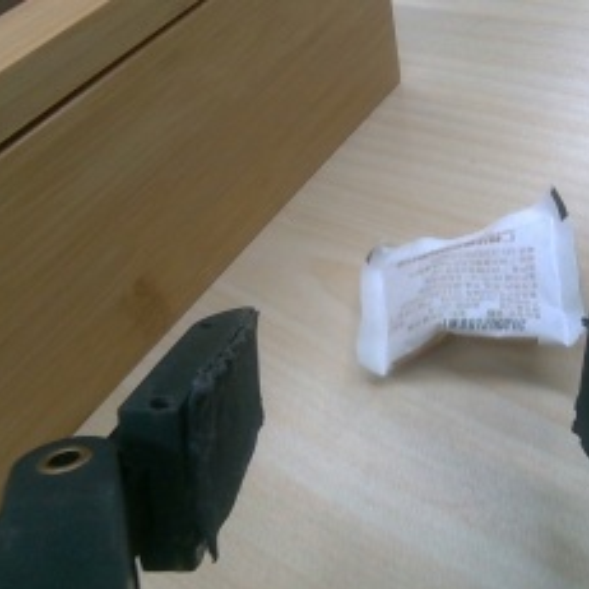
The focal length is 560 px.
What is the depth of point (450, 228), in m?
0.186
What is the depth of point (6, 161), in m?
0.118
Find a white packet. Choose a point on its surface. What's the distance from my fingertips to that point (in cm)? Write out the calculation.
Where the fingertips would meet: at (412, 348), depth: about 11.2 cm
White packet: at (488, 284), depth: about 15.0 cm
Ahead = object depth - fingertip depth = 15.0 - 11.2 = 3.8 cm
Right of the fingertips: about 2.4 cm
Down from the fingertips: about -1.5 cm
Straight-line distance = sqrt(ahead^2 + right^2 + down^2) = sqrt(3.8^2 + 2.4^2 + (-1.5)^2) = 4.7 cm
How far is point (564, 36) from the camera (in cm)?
24.1
